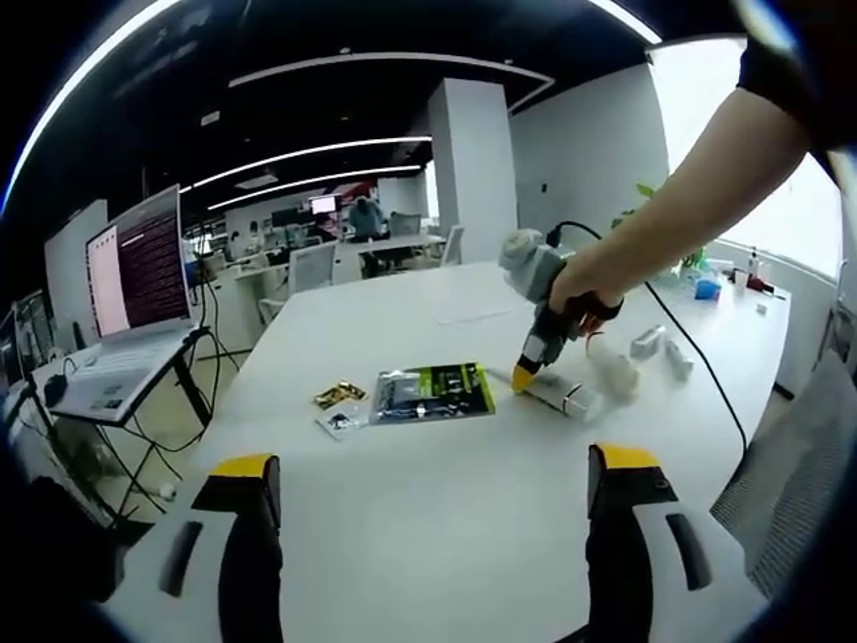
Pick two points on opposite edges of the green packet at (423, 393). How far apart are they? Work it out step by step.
Physical size ~ 15.9 cm
Edges: (374, 398), (488, 388)
Apparent size = sqrt((488 - 374)**2 + (398 - 388)**2) = 114 px
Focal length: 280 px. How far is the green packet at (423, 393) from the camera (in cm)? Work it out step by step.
Distance = focal length * physical size / apparent size = 280 * 15.9 / 114 = 39.1 cm
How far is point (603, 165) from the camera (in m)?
2.32
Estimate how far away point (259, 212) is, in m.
4.79
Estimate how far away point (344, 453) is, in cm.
28.9
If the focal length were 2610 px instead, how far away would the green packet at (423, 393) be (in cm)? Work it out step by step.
Distance = focal length * physical size / apparent size = 2610 * 15.9 / 114 = 364.0 cm
